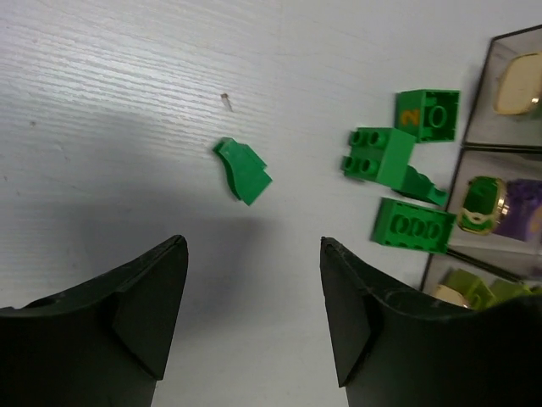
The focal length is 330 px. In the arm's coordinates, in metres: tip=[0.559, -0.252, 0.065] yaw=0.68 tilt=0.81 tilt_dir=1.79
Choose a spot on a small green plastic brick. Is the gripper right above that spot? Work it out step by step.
Small green plastic brick: pixel (426, 112)
Where the gripper would land: (223, 223)
Gap right in the picture ≈ 0.123 m
Gap up in the picture ≈ 0.064 m
Picture right, in the arm's axes = (cos(yaw), sin(yaw)) = (cos(0.68), sin(0.68)) = (0.778, 0.629)
Picture up, in the arm's axes = (-sin(yaw), cos(yaw)) = (-0.629, 0.778)
Move = gap right × picture right + gap up × picture up = 0.123 × (0.778, 0.629) + 0.064 × (-0.629, 0.778) = (0.055, 0.127) m
Goal = tip + move = (0.559, -0.252) + (0.055, 0.127) = (0.614, -0.125) m
Distance to move = √(0.055² + 0.127²) = 0.138 m
Lined up (within 0.02 m)? 0.138 ≥ 0.02, so no
